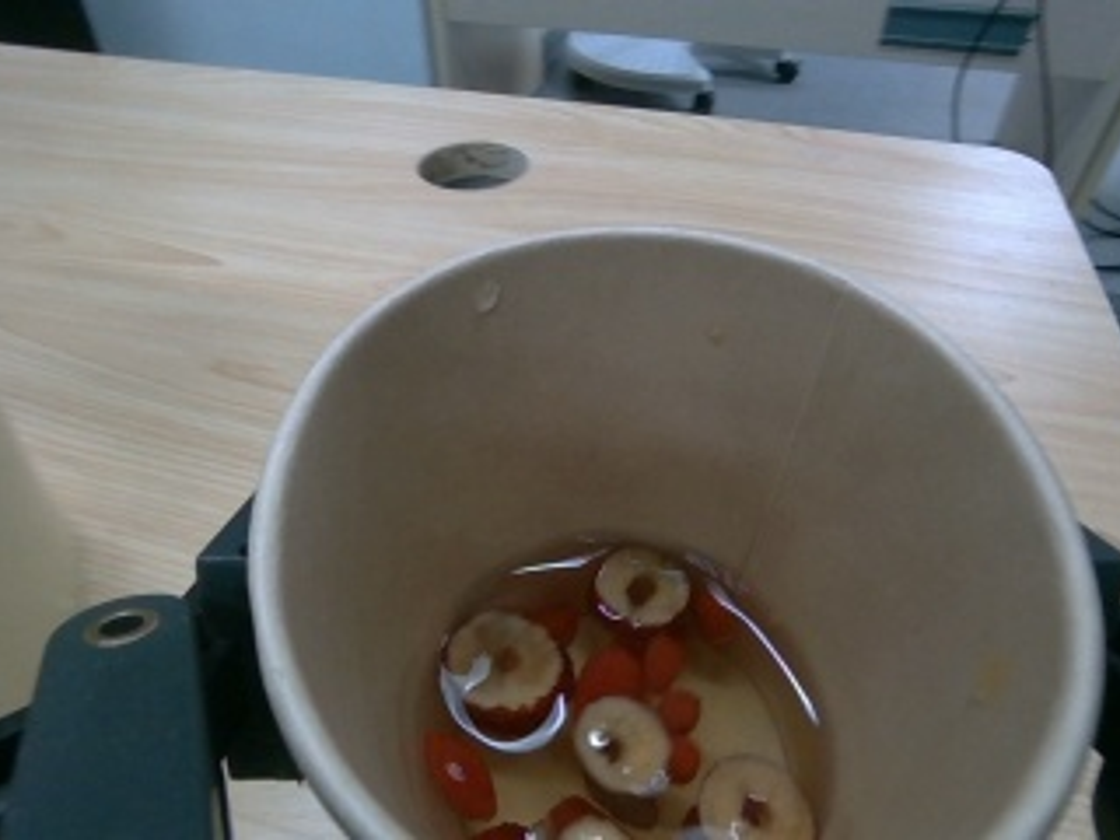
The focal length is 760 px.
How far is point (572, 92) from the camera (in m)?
1.946
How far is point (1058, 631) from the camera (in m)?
0.065
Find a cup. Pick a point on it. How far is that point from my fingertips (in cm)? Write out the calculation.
Where the fingertips would meet: at (617, 464), depth ≈ 11.2 cm
Cup: at (656, 386), depth ≈ 11.8 cm
Ahead = object depth - fingertip depth = 11.8 - 11.2 = 0.6 cm
Right of the fingertips ≈ 0.6 cm
Down from the fingertips ≈ -1.2 cm
Distance = √(ahead² + right² + down²) = √(0.6² + 0.6² + (-1.2)²) = 1.5 cm
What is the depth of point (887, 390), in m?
0.091
